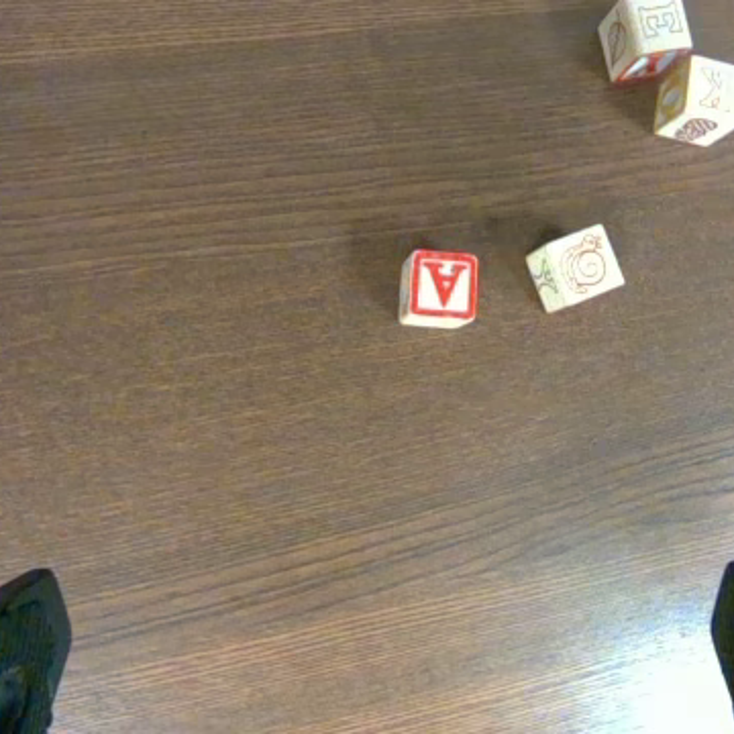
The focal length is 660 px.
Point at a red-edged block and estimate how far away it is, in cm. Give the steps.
Pixel: (441, 274)
Edges: (400, 287), (476, 291)
Span in the image = sqrt((476 - 400)**2 + (291 - 287)**2) = 76 px
Real span ~ 3.4 cm
Distance from the camera = focal length * real span / span in the image = 660 * 3.4 / 76 = 29.5 cm
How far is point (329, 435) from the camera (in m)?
0.314
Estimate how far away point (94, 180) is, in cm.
30.5
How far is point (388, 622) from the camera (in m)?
0.313
